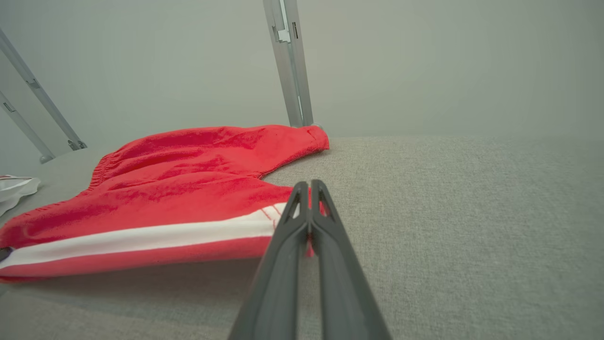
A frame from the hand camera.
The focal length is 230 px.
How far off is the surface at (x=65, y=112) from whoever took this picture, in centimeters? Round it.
91 centimeters.

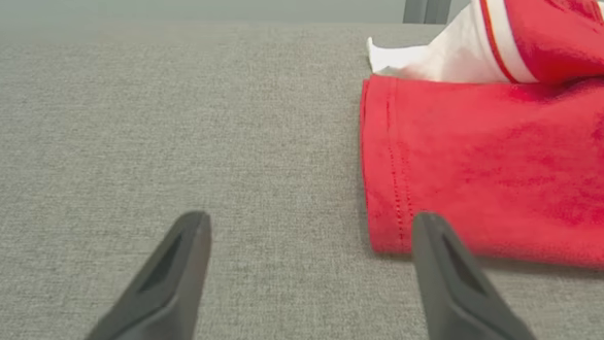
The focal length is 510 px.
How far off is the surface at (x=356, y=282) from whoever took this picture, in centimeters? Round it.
20 centimeters.

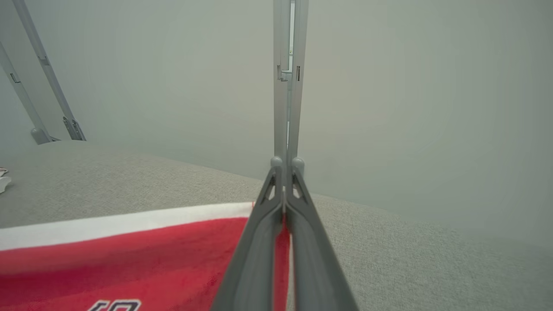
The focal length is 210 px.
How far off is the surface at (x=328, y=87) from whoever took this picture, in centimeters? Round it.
51 centimeters.

